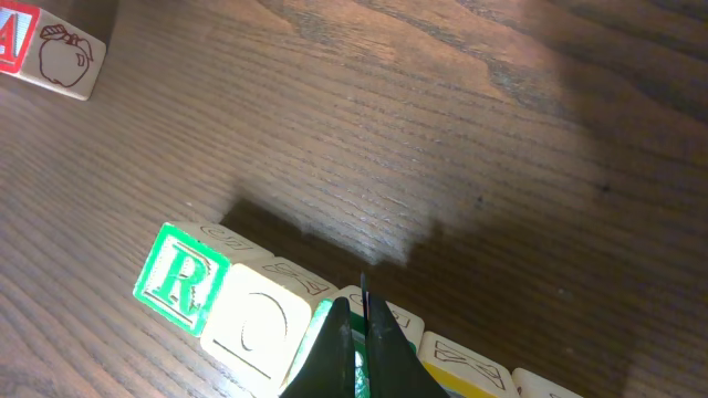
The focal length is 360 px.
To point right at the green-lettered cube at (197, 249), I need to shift 5.0 cm left and 0.8 cm up.
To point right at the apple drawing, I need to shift 12.8 cm left and 6.5 cm up.
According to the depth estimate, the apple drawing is 15.8 cm from the camera.
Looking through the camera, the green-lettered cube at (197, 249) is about 11.6 cm away.
